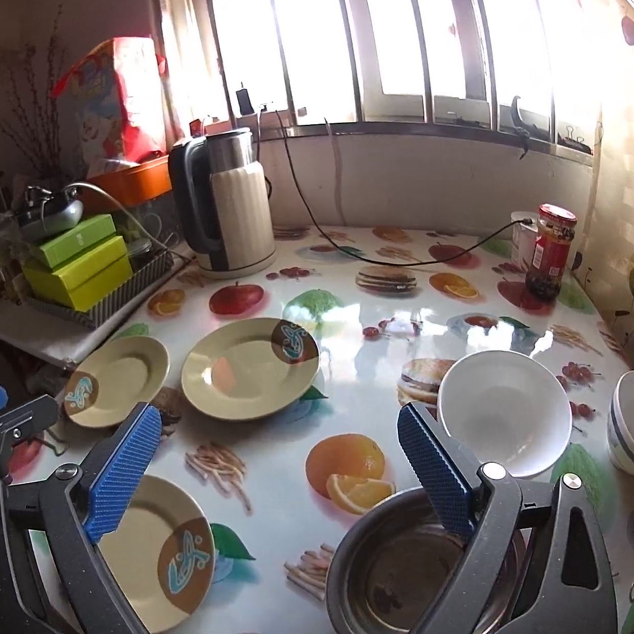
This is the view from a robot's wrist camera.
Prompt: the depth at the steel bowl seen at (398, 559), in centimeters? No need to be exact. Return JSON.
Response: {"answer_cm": 16}

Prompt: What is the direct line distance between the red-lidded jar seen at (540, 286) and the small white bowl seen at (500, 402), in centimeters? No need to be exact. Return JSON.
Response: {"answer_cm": 29}

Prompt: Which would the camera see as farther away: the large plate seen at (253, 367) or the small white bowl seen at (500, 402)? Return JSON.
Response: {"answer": "large plate"}

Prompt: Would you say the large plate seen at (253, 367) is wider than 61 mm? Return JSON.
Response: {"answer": true}

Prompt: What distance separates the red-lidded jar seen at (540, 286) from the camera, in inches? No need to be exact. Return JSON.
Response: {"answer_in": 14}

